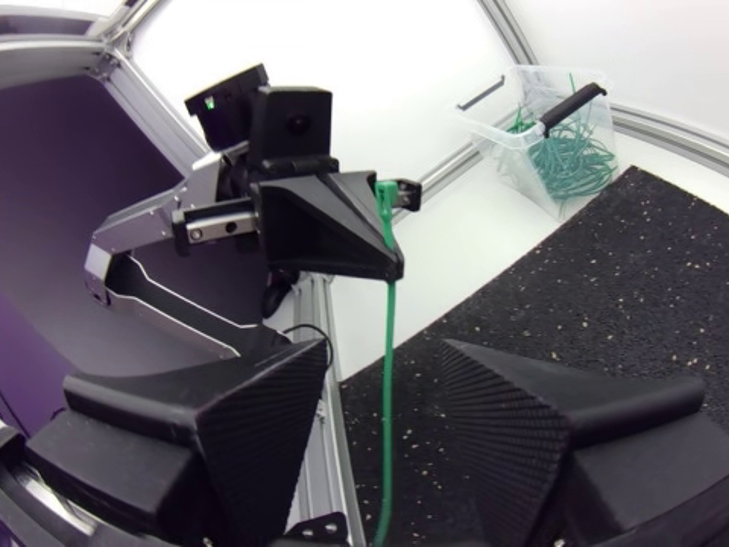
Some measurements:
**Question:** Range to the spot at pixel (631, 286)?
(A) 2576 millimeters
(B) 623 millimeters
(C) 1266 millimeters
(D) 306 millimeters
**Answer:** (D)

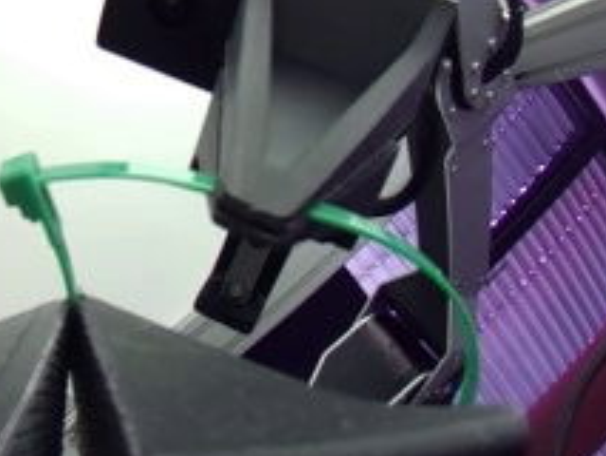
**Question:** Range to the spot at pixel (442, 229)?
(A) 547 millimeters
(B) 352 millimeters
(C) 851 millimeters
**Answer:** (B)

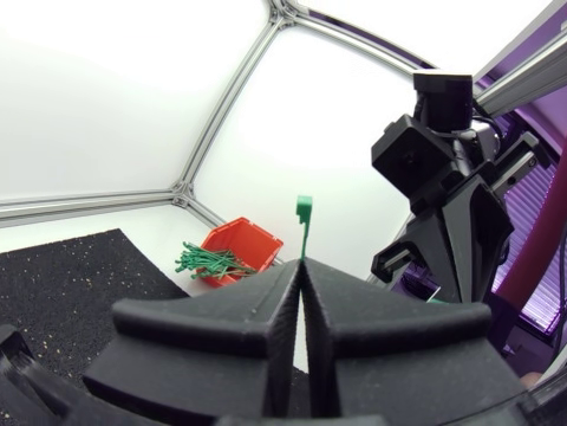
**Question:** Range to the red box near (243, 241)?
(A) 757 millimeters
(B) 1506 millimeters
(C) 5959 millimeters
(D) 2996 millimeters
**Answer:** (A)

